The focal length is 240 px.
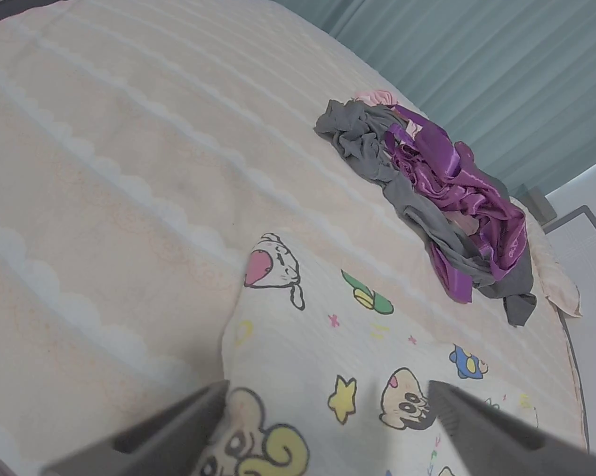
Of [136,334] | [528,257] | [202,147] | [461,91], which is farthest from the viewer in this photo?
[461,91]

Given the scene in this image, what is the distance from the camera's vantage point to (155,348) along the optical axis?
104 mm

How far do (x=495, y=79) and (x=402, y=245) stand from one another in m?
1.494

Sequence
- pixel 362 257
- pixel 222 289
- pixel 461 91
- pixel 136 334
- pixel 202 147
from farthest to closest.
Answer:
1. pixel 461 91
2. pixel 362 257
3. pixel 202 147
4. pixel 222 289
5. pixel 136 334

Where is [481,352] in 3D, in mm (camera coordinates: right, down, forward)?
(235, 144, 238)

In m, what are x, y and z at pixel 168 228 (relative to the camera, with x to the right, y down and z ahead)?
(-0.078, -0.007, 0.141)

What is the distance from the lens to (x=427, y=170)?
0.972 feet

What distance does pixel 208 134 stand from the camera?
203mm

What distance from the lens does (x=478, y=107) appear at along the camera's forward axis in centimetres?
111.2

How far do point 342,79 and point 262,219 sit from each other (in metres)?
0.525

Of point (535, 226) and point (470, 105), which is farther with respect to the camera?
point (470, 105)

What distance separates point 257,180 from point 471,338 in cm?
30.3

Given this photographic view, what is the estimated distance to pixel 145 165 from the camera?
0.155 metres

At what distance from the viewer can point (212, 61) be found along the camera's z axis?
28.2cm

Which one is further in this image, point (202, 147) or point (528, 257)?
point (528, 257)

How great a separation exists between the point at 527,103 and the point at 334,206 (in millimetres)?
1651

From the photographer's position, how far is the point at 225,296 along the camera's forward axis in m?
0.137

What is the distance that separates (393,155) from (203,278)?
0.321 metres

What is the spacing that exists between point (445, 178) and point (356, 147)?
0.384 feet

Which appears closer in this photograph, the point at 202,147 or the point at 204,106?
the point at 202,147

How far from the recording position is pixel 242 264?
15.4 centimetres

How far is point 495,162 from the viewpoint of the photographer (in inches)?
50.42

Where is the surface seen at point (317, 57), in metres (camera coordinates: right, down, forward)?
(0.036, -0.456, 0.543)
